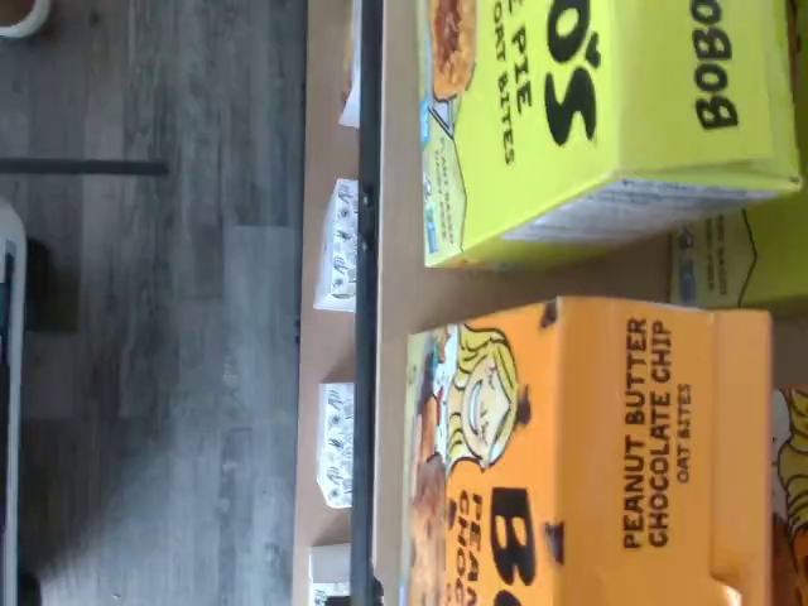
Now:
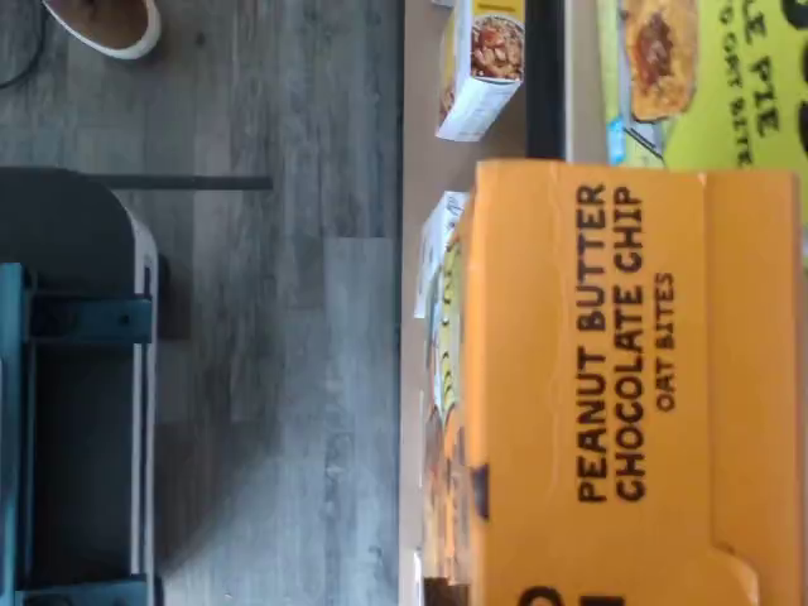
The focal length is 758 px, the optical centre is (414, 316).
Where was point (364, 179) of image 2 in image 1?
[266, 167]
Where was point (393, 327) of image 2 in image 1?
[295, 319]
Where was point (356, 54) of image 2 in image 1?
[259, 37]
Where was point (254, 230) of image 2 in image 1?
[148, 216]
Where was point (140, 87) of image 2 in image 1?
[28, 65]
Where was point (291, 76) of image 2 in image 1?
[189, 57]
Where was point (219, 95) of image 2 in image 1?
[112, 74]
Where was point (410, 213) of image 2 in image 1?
[312, 204]
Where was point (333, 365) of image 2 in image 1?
[231, 358]
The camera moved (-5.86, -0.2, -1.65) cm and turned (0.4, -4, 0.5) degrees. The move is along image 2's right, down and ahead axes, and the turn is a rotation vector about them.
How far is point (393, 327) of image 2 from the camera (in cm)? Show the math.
Match in image 1: (295, 319)
Lens distortion: small
With the camera's turn undone = (295, 319) rotated by (-0.4, 4, -0.5) degrees = (349, 325)
Parallax in x = 349 - 393 = -44 px
Pixels from centre = 349 - 414 = -65 px
Depth = (focal length * move right - pixels from centre * move ahead) / parallax = (758 * (-5.86) - (-65) * (-1.65)) / (-44) = (-4441.88 - 107.25) / (-44) = -4549.13 / (-44) = 103.4 cm
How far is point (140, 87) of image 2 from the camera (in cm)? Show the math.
Match in image 1: (28, 65)
Lens distortion: small
With the camera's turn undone = (28, 65) rotated by (-0.4, 4, -0.5) degrees = (91, 82)
Parallax in x = 91 - 140 = -49 px
Pixels from centre = 91 - 414 = -323 px
Depth = (focal length * move right - pixels from centre * move ahead) / parallax = (758 * (-5.86) - (-323) * (-1.65)) / (-49) = (-4441.88 - 532.95) / (-49) = -4974.83 / (-49) = 101.5 cm
